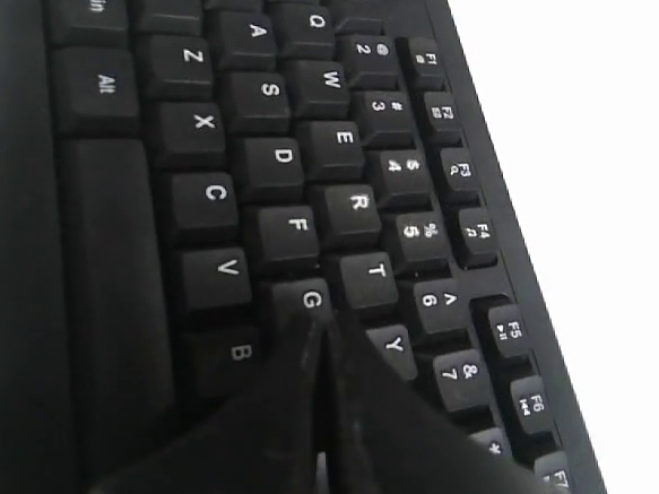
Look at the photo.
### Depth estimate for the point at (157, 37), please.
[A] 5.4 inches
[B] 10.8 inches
[A] 5.4 inches

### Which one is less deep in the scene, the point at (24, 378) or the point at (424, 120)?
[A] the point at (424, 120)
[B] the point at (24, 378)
[B] the point at (24, 378)

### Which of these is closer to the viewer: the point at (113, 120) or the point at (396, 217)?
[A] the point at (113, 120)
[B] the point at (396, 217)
[A] the point at (113, 120)

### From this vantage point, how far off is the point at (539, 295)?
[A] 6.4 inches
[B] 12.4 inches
[A] 6.4 inches

